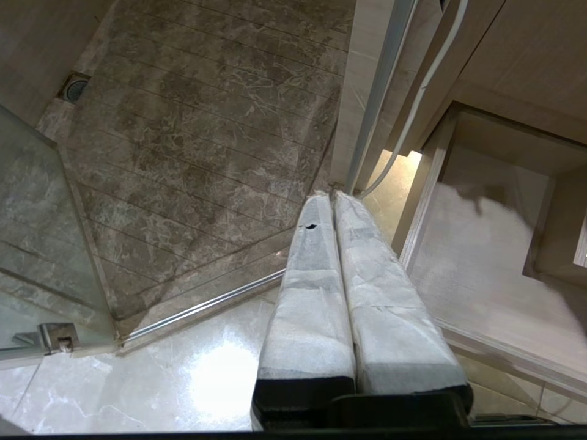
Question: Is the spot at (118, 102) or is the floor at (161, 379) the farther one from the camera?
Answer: the spot at (118, 102)

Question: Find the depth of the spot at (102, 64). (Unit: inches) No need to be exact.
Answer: about 44 inches

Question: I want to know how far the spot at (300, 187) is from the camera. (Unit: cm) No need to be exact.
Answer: about 103 centimetres

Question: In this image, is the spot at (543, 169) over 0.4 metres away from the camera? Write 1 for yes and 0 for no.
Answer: 1

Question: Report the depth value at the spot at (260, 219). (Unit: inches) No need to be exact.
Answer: about 39 inches

